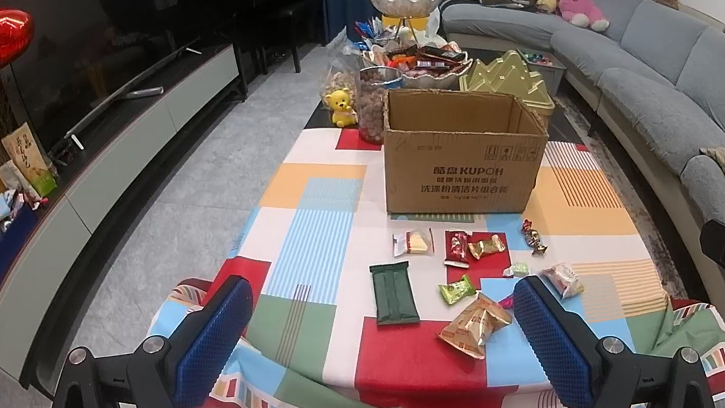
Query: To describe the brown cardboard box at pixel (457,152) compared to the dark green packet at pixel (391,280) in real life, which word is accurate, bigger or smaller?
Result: bigger
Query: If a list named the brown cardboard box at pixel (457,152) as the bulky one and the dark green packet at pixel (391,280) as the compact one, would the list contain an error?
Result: no
